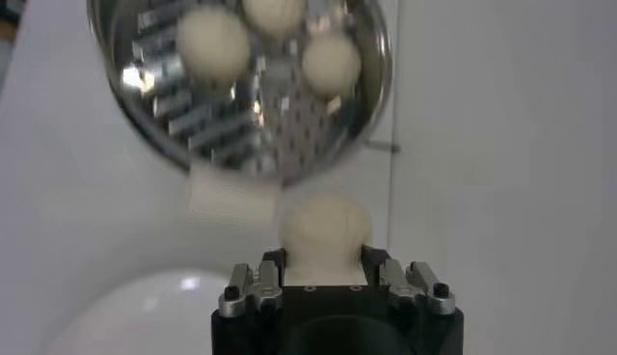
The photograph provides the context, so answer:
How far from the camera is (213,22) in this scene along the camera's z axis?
0.318 m

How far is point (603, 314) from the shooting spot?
733 mm

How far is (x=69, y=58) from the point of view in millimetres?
426

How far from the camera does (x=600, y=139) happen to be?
2.616 ft

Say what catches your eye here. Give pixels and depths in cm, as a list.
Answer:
- white plate [126, 314]: 40.9 cm

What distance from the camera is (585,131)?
0.785 metres

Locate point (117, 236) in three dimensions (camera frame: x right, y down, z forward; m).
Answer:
(-0.260, 0.071, 0.422)

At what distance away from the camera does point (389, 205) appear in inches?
23.32

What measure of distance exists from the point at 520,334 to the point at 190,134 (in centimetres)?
74.4

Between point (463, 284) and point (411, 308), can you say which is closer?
point (411, 308)

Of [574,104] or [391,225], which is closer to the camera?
[391,225]

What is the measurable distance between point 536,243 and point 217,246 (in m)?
0.692

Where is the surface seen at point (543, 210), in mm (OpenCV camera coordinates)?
(538, 63, 728)

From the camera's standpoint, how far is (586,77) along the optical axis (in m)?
0.815

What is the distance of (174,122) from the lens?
33.1cm

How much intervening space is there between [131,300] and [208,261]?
0.348ft

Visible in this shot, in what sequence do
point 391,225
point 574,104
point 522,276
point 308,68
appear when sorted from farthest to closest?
point 574,104
point 522,276
point 391,225
point 308,68

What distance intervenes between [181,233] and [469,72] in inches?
26.13
